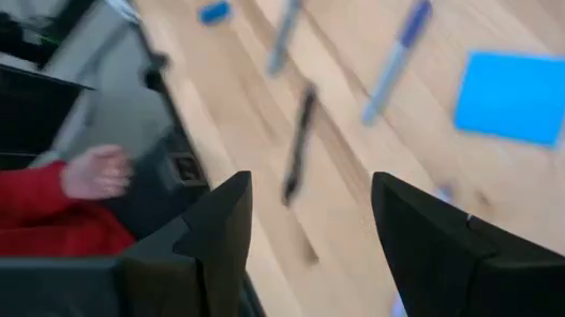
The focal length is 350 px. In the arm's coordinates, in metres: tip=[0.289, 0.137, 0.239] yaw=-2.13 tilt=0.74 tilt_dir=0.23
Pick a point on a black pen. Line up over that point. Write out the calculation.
Black pen: pixel (298, 141)
Spot straight below the gripper: (435, 177)
Error right in the image: about -0.141 m
Error up in the image: about 0.038 m
Image right, in the arm's axes = (cos(yaw), sin(yaw)) = (cos(-2.13), sin(-2.13)) = (-0.531, -0.848)
Image up, in the arm's axes = (-sin(yaw), cos(yaw)) = (0.848, -0.531)
Move = error right * image right + error up * image up = -0.141 * (-0.531, -0.848) + 0.038 * (0.848, -0.531) = (0.107, 0.099) m
New position = tip + move = (0.289, 0.137) + (0.107, 0.099) = (0.396, 0.236) m
Distance to move = sqrt(0.107^2 + 0.099^2) = 0.146 m
Already lined up (within 0.02 m)? 0.146 >= 0.02, so no
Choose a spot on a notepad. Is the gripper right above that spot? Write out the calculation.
Notepad: pixel (514, 93)
Spot straight below the gripper: (435, 177)
Error right in the image: about 0.065 m
Error up in the image: about 0.069 m
Image right, in the arm's axes = (cos(yaw), sin(yaw)) = (cos(-2.13), sin(-2.13)) = (-0.531, -0.848)
Image up, in the arm's axes = (-sin(yaw), cos(yaw)) = (0.848, -0.531)
Move = error right * image right + error up * image up = 0.065 * (-0.531, -0.848) + 0.069 * (0.848, -0.531) = (0.024, -0.092) m
New position = tip + move = (0.289, 0.137) + (0.024, -0.092) = (0.313, 0.045) m
Distance to move = sqrt(0.024^2 + (-0.092)^2) = 0.095 m
Lined up (within 0.02 m)? 0.095 >= 0.02, so no
